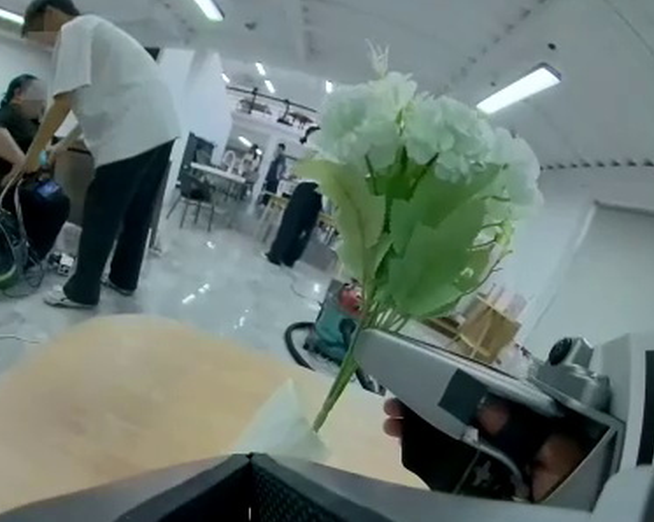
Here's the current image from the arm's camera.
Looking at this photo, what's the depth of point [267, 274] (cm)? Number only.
260.0
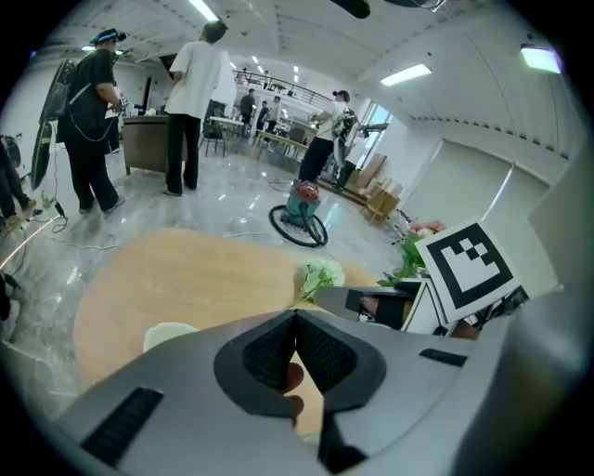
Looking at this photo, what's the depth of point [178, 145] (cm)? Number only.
89.9
